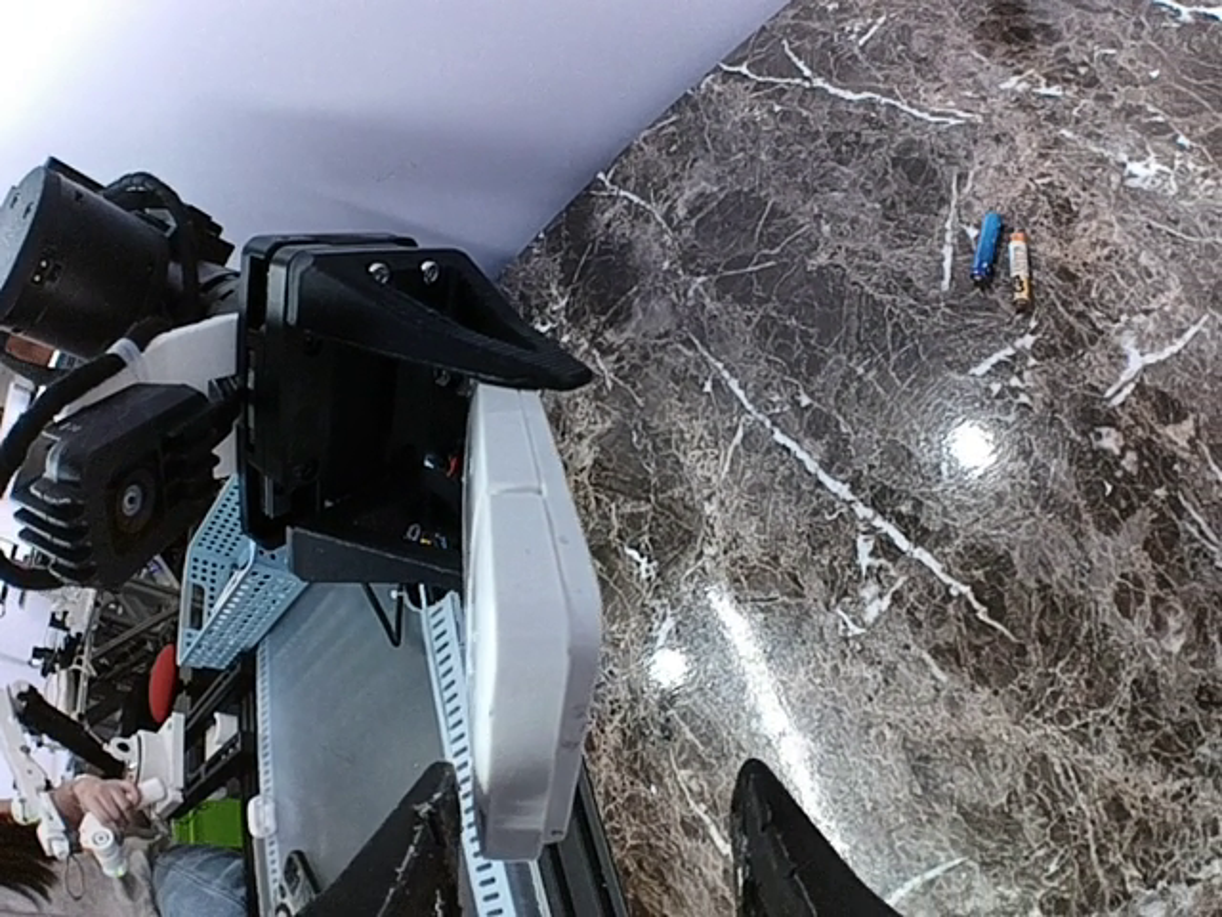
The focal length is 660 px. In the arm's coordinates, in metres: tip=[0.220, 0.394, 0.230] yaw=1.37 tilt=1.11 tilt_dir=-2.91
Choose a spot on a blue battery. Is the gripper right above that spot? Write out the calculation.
Blue battery: at (990, 228)
Spot straight below the gripper: (595, 791)
Offset right in the picture ≈ 0.105 m
Offset up in the picture ≈ 0.252 m
Picture right, in the arm's axes = (cos(yaw), sin(yaw)) = (cos(1.37), sin(1.37)) = (0.199, 0.980)
Picture up, in the arm's axes = (-sin(yaw), cos(yaw)) = (-0.980, 0.199)
Move = offset right × picture right + offset up × picture up = 0.105 × (0.199, 0.980) + 0.252 × (-0.980, 0.199) = (-0.226, 0.153) m
Goal = tip + move = (0.220, 0.394) + (-0.226, 0.153) = (-0.006, 0.547) m
Distance to move = √((-0.226)² + 0.153²) = 0.273 m
Lined up (within 0.02 m)? 0.273 ≥ 0.02, so no
